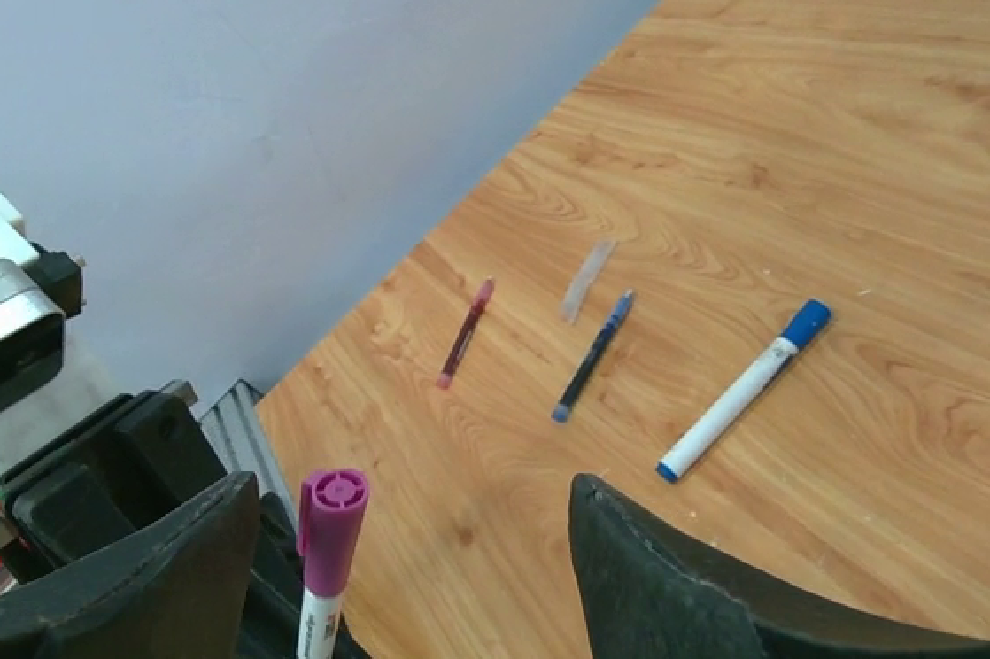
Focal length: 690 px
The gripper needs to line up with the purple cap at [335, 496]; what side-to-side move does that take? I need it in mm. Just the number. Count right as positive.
-10
